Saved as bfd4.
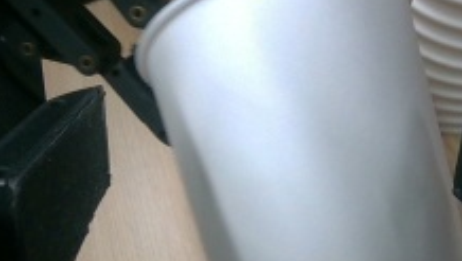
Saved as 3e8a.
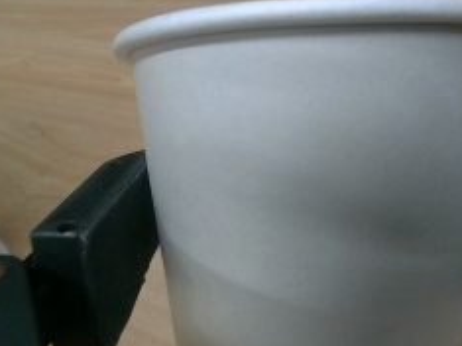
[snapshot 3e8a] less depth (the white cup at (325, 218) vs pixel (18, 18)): The white cup at (325, 218)
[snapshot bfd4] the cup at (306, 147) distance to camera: 10.0 cm
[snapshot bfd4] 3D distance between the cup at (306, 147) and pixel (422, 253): 3.6 cm
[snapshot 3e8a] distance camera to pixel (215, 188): 6.5 cm
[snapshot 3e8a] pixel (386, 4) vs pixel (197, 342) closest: Pixel (386, 4)
